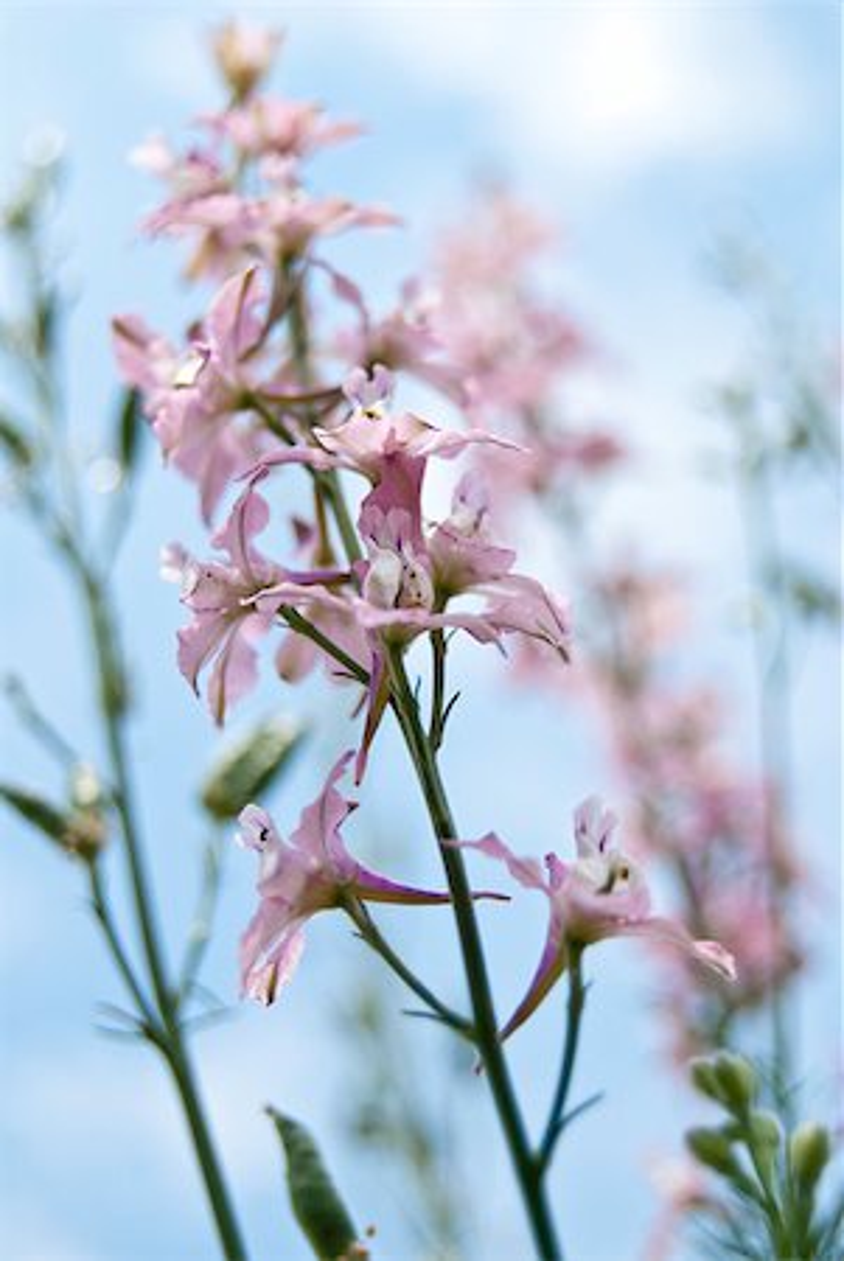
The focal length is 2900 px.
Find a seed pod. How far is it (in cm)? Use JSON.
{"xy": [250, 766], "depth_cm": 40.8}
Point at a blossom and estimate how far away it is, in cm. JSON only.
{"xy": [593, 903], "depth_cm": 30.5}
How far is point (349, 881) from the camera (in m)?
0.314
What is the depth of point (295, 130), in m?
0.399
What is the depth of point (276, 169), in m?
0.389
